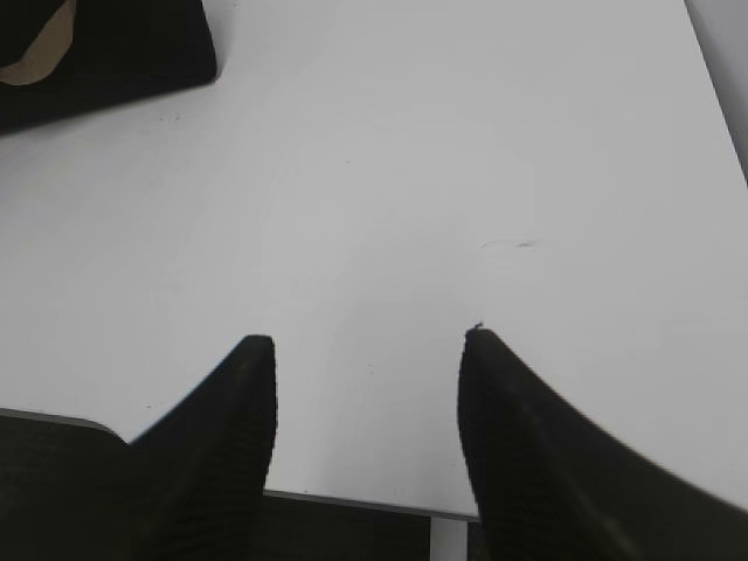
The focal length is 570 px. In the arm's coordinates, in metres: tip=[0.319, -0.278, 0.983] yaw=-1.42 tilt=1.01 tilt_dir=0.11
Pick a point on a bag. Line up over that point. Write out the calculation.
Bag: pixel (105, 52)
Going straight down, the gripper lands at: (343, 534)
Offset right in the image ≈ -0.173 m
Offset up in the image ≈ 0.307 m
Image right, in the arm's axes = (cos(yaw), sin(yaw)) = (cos(-1.42), sin(-1.42)) = (0.150, -0.989)
Image up, in the arm's axes = (-sin(yaw), cos(yaw)) = (0.989, 0.150)
Move = offset right · image right + offset up · image up = -0.173 · (0.150, -0.989) + 0.307 · (0.989, 0.150) = (0.278, 0.217) m
New position = tip + move = (0.319, -0.278) + (0.278, 0.217) = (0.597, -0.061) m
Length of the move = √(0.278² + 0.217²) = 0.353 m
Lined up before moving (within 0.02 m)? 0.353 ≥ 0.02, so no
